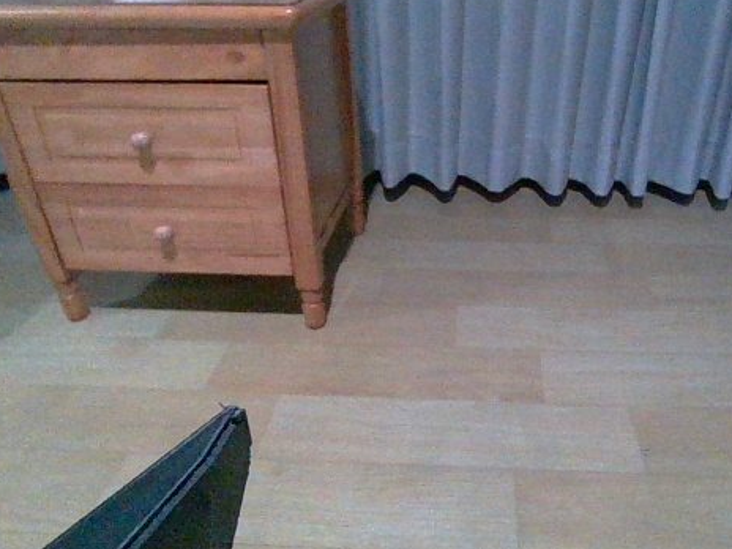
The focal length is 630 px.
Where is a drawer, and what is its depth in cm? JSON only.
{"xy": [128, 133], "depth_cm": 84.3}
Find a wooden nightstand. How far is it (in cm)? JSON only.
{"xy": [174, 123], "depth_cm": 83.6}
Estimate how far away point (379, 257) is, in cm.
125.4
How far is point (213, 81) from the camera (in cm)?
81.4
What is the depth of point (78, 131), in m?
0.84
